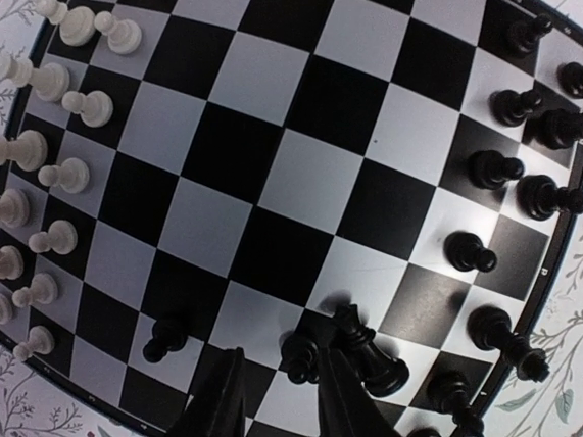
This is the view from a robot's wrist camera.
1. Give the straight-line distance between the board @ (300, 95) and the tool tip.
9.4 centimeters
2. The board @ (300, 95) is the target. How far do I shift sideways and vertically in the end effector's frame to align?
Right by 0.7 centimeters and up by 6.3 centimeters
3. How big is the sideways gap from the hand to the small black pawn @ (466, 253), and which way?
Right by 7.0 centimeters
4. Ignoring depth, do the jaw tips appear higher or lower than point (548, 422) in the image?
Higher
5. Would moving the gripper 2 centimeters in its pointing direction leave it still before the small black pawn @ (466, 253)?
Yes
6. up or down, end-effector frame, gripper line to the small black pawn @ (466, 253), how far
Up by 1.3 centimeters
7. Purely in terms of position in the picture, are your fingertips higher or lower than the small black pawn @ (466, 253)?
Lower
